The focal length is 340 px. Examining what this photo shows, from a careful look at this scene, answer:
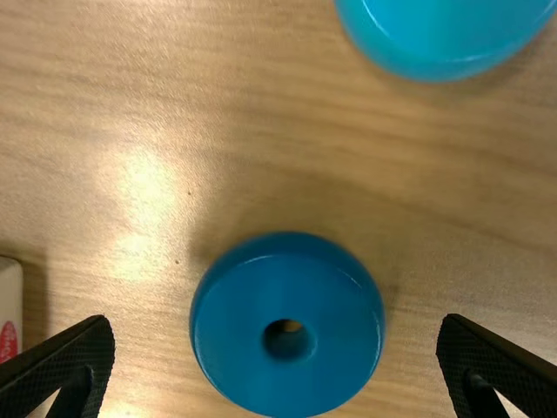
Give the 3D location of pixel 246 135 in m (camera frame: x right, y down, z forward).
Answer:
(-0.009, -0.025, 0.115)

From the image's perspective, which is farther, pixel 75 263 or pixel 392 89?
pixel 75 263

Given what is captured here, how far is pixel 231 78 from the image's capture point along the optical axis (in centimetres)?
11.1

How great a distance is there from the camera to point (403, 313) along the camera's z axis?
0.418ft

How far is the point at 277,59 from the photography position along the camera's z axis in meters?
0.109

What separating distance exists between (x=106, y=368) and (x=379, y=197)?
99mm

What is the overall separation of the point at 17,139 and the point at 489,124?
163mm

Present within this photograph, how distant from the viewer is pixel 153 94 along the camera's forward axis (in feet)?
0.371

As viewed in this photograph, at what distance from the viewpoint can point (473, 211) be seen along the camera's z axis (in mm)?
117

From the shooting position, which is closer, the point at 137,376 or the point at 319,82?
the point at 319,82

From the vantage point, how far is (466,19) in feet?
0.279

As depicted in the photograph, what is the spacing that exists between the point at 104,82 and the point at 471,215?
5.28 inches

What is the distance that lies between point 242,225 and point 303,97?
1.92 inches

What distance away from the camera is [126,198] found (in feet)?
0.401

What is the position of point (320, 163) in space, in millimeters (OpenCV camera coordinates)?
(16, -16, 116)

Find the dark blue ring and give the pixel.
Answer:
(287, 325)

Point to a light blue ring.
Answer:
[445, 32]

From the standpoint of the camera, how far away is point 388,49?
91mm
